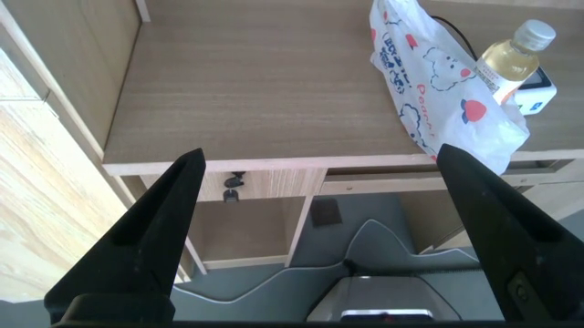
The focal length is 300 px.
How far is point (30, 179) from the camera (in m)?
0.387
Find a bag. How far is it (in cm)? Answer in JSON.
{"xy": [451, 113], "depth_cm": 37.5}
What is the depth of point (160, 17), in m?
0.575
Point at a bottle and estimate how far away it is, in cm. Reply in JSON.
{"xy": [507, 64], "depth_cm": 39.0}
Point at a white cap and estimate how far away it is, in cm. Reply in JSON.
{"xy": [534, 36], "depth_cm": 36.3}
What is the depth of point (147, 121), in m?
0.428
